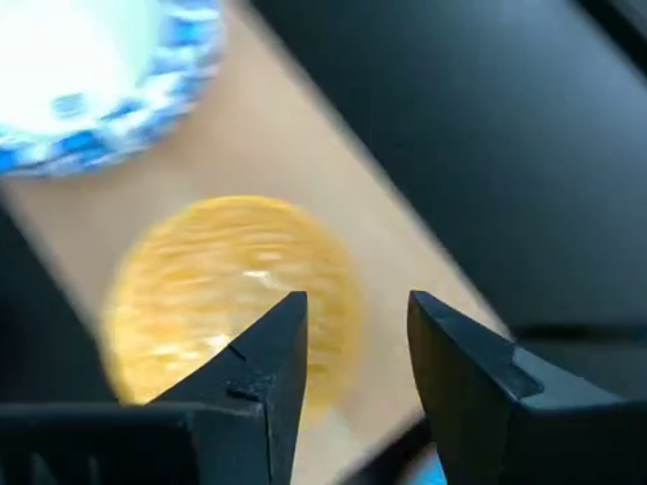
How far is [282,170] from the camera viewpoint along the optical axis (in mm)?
282

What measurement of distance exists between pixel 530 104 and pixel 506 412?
1.126 ft

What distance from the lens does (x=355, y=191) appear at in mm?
281

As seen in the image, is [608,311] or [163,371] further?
[608,311]

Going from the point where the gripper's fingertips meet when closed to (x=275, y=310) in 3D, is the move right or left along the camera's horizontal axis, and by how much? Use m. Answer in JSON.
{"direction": "left", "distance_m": 0.021}

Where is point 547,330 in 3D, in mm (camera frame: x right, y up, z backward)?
(155, -61, -301)

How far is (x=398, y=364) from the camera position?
258 mm

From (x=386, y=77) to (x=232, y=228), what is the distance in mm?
193

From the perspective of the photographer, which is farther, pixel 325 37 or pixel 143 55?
pixel 325 37

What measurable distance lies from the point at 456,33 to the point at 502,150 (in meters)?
0.110

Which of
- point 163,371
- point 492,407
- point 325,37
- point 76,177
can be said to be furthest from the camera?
point 325,37

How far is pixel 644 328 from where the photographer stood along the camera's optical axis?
1.004 feet

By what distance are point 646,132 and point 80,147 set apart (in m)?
0.406

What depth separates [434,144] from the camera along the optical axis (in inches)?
13.05

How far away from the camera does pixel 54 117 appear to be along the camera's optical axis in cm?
25.7

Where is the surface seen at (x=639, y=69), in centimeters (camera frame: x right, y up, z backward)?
(26.2, 14.3, -35.7)

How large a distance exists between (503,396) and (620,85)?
39.4cm

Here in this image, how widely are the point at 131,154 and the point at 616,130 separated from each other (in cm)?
36.3

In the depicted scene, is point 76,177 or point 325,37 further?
point 325,37

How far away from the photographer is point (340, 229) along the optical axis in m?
0.275

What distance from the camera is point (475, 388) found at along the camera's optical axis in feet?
0.232

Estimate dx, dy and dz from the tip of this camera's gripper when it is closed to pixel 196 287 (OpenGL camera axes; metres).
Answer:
(-0.080, -0.006, -0.126)

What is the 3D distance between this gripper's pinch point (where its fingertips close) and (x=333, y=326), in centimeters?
11.2

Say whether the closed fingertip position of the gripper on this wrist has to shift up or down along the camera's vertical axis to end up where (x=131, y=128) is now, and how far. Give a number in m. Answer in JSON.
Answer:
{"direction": "up", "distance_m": 0.079}

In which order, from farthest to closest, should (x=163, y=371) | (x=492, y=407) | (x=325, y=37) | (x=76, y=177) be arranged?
1. (x=325, y=37)
2. (x=76, y=177)
3. (x=163, y=371)
4. (x=492, y=407)

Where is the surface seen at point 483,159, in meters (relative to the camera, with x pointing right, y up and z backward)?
(0.121, 0.063, -0.331)

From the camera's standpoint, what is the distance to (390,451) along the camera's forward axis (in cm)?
25.1
